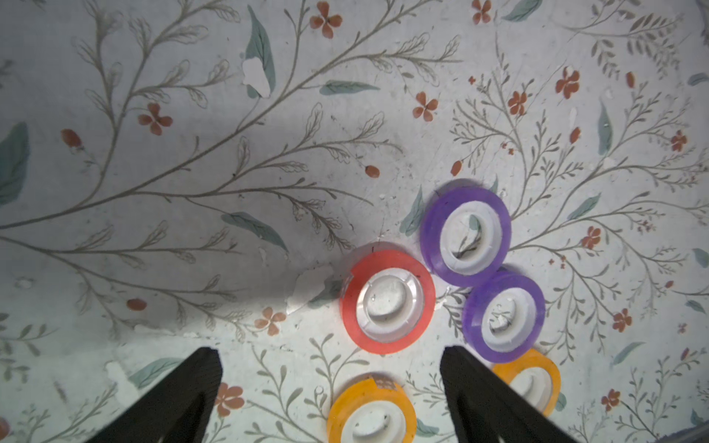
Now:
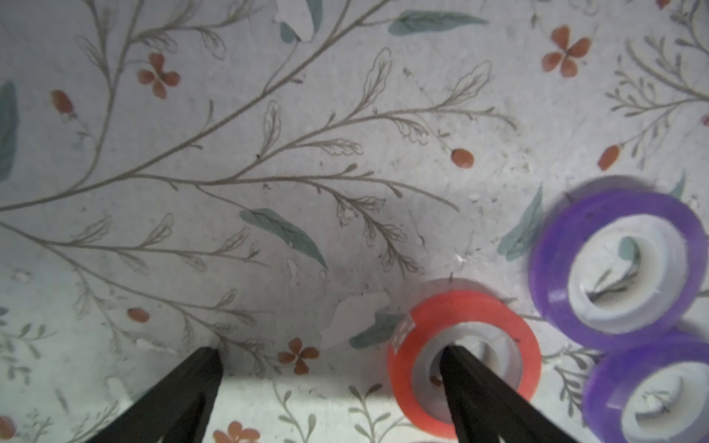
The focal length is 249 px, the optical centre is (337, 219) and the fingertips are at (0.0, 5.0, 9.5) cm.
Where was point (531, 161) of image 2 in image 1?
[413, 172]
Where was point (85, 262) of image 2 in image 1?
[88, 265]
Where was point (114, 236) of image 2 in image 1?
[115, 241]
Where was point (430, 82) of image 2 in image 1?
[348, 124]
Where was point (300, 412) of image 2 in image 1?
[273, 366]
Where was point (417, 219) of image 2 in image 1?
[347, 213]
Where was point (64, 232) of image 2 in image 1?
[69, 242]
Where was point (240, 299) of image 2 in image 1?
[223, 281]
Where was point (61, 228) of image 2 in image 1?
[67, 238]
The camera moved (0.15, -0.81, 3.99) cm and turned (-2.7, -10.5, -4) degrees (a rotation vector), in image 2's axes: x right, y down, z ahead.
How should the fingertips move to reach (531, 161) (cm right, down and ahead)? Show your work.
In image 1: (413, 172)
Lens distortion: small
With the camera's turn undone = (413, 172) rotated by (2.7, 10.5, 4) degrees = (471, 163)
Disparity in x = 471 − 531 = -60 px
Pixels from centre = 471 − 337 = 134 px
Depth = (focal length × move right − pixels from centre × move ahead) / disparity = (249 × 0.15 − 134 × 3.99) / (-60) = (37.35 − 534.66) / (-60) = -497.31 / (-60) = 8.3 cm
Right of the camera = (x − centre x) × depth / focal length = (531 − 337) × 8.3 / 249 = 6.5 cm
Down from the camera = (y − centre y) × depth / focal length = (161 − 219) × 8.3 / 249 = -1.9 cm
Offset = (right, down, depth) − fingertips = (6.5, -1.9, 8.3) − (0.0, 5.0, 9.5) = (6.5, -6.9, -1.2) cm
Between the fingers? no
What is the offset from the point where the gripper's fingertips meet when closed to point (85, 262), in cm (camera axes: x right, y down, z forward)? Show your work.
In image 1: (88, 265)
Lens distortion: small
With the camera's turn undone = (88, 265) rotated by (2.7, 10.5, 4) degrees = (165, 234)
Disparity in x = 165 − 85 = 80 px
Pixels from centre = 165 − 337 = -172 px
Depth = (focal length × move right − pixels from centre × move ahead) / disparity = (249 × 0.15 − (-172) × 3.99) / 80 = (37.35 − (-686.28)) / 80 = 723.63 / 80 = 9.0 cm
Right of the camera = (x − centre x) × depth / focal length = (85 − 337) × 9.0 / 249 = -9.1 cm
Down from the camera = (y − centre y) × depth / focal length = (262 − 219) × 9.0 / 249 = 1.6 cm
Offset = (right, down, depth) − fingertips = (-9.1, 1.6, 9.0) − (0.0, 5.0, 9.5) = (-9.1, -3.4, -0.5) cm
Between the fingers? no
